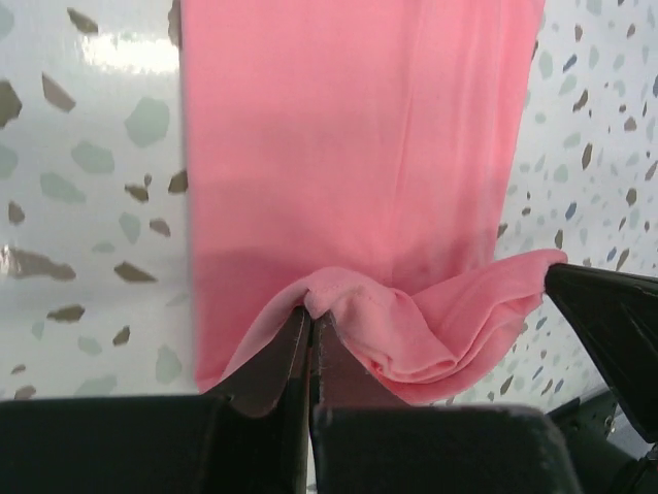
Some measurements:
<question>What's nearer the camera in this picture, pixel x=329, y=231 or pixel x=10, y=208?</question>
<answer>Pixel x=10, y=208.</answer>
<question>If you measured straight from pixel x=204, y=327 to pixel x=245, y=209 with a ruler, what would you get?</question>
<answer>About 2.5 in.</answer>
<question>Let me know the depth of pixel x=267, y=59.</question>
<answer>About 7.2 in.</answer>
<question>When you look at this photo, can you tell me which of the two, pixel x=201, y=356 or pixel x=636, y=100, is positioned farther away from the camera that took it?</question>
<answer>Pixel x=636, y=100.</answer>
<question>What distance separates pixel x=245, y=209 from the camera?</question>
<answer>About 7.7 in.</answer>
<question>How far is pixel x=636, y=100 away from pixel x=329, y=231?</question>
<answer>About 12.2 in.</answer>
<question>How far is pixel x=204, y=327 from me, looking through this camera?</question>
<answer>About 7.9 in.</answer>
